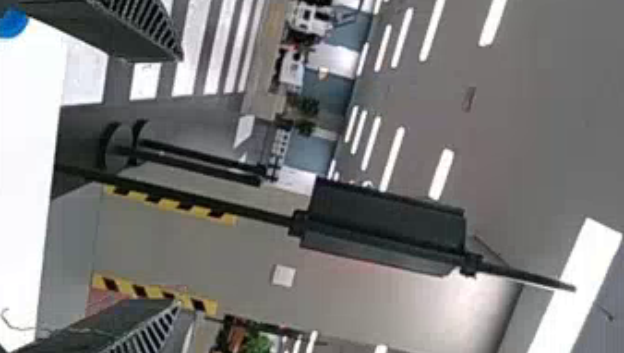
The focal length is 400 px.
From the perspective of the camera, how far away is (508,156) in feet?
10.213

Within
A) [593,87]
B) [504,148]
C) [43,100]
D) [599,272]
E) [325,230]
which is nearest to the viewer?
[43,100]

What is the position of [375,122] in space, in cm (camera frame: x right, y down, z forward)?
(139.2, -116.9, 868.1)

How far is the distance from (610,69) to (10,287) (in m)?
2.818

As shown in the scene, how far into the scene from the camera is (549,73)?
283.2cm

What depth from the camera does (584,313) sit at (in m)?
1.950

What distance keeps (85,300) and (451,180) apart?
3.352 m

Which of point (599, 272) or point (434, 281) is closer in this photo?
point (599, 272)

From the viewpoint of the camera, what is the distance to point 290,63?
8.779 m

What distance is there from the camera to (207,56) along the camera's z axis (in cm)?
377.8

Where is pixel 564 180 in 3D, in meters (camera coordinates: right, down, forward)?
(1.561, 0.023, 2.397)

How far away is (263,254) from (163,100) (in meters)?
1.389

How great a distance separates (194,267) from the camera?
2.466 meters

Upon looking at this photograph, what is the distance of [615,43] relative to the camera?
2232mm

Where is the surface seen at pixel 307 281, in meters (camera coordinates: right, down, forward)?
(-0.027, 0.651, 2.471)

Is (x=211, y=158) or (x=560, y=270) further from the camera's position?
(x=211, y=158)

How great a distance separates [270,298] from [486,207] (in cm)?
193.9

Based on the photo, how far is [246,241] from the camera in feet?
7.952

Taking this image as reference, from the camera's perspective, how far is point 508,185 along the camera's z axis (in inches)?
118.49

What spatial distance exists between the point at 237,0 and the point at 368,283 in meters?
3.385

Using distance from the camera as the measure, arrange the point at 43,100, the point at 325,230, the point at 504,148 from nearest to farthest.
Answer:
the point at 43,100 < the point at 325,230 < the point at 504,148

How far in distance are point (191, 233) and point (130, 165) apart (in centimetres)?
60.3
